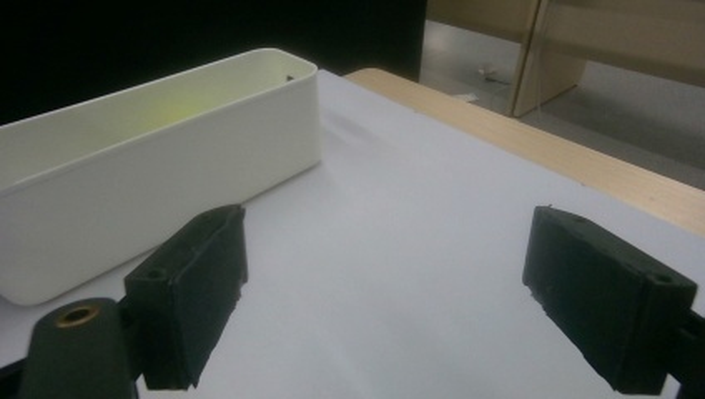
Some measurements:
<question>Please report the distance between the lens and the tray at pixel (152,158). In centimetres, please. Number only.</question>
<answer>25.2</answer>
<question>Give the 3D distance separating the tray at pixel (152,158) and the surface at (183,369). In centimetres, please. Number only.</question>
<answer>22.5</answer>
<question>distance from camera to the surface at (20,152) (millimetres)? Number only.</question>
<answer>275</answer>
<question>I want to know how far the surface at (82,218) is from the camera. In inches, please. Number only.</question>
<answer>9.5</answer>
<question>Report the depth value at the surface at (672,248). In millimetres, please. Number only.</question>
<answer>267</answer>
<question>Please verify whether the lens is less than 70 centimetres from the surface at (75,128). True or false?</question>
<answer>True.</answer>
